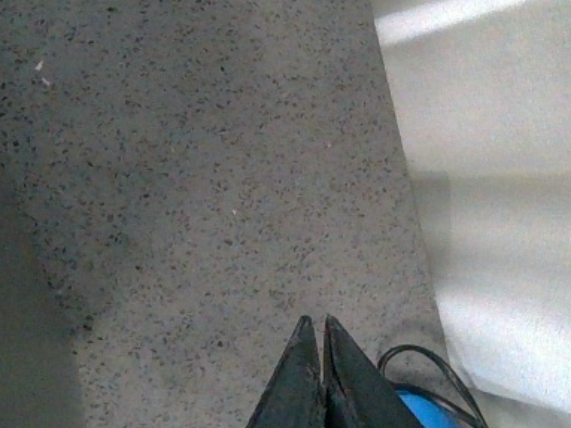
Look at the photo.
Give me the depth of the spot at pixel 550,9.
Looking through the camera, the spot at pixel 550,9 is about 0.243 meters away.

Checking: how far is the spot at pixel 255,133 from my camera right now?
The spot at pixel 255,133 has a depth from the camera of 0.303 meters.

How far does the camera sit from the spot at pixel 306,369?
In camera coordinates, the spot at pixel 306,369 has a depth of 0.085 meters.

how far apart the spot at pixel 276,385 and the spot at pixel 550,9
Between the spot at pixel 276,385 and the spot at pixel 550,9, the distance is 0.221 meters.

how far is the spot at pixel 391,120 from the spot at pixel 255,133 in real life
Measured point to point, the spot at pixel 255,133 and the spot at pixel 391,120 are 0.088 meters apart.

Range to the spot at pixel 391,120?
Seen from the camera, the spot at pixel 391,120 lies at a depth of 0.346 meters.

